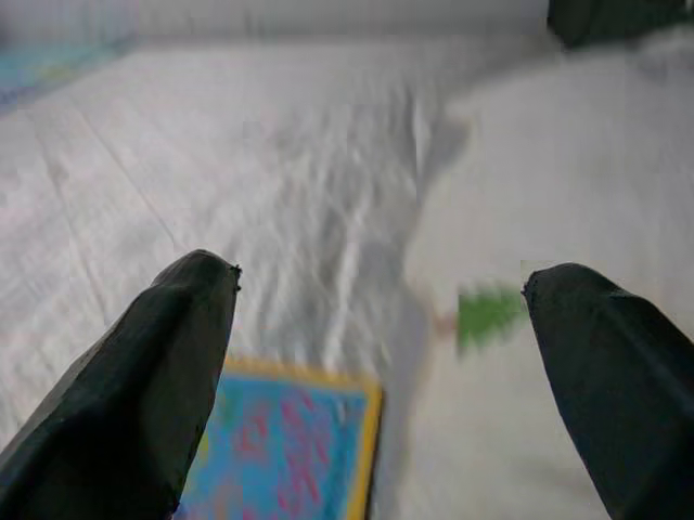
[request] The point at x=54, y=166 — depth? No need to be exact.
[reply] Around 73cm.
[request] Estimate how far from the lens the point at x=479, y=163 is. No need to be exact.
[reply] That's 33cm.
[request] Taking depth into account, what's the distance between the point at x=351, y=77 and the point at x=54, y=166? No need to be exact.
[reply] ~60cm
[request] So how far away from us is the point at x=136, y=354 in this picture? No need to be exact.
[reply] About 6cm.
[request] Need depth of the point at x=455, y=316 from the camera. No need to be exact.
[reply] 24cm or so.
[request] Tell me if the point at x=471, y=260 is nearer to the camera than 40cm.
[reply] yes
